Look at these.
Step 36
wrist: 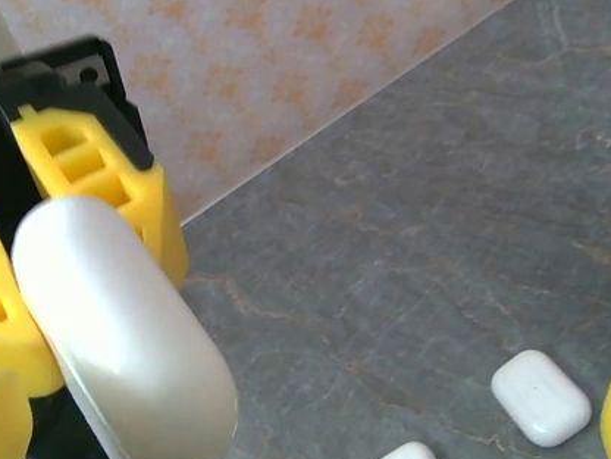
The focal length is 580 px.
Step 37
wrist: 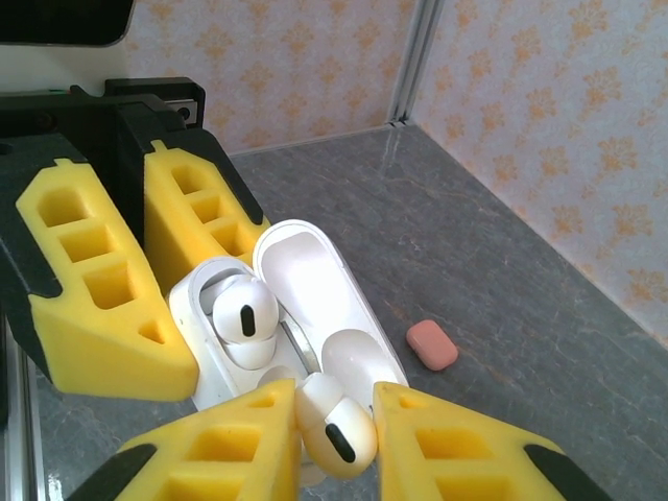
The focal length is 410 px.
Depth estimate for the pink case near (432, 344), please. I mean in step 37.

Roughly 18.6 inches.

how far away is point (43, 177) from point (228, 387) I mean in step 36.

Around 2.8 inches.

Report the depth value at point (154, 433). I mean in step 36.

Somewhere near 4.2 inches.

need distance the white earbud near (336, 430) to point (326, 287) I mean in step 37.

1.3 inches or so.

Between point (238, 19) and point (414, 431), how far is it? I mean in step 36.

It comes to 20.7 inches.

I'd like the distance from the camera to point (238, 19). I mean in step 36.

Close to 27.9 inches.

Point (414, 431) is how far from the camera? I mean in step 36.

Maybe 16.2 inches.

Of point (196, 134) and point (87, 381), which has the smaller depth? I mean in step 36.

Closer: point (87, 381)

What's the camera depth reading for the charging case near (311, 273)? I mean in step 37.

Roughly 4.1 inches.

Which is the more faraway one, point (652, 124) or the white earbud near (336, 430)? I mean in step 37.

Point (652, 124) sits farther back.

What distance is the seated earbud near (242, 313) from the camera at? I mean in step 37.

3.6 inches or so.

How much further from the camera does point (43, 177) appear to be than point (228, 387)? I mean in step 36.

It's 1.1 inches deeper.

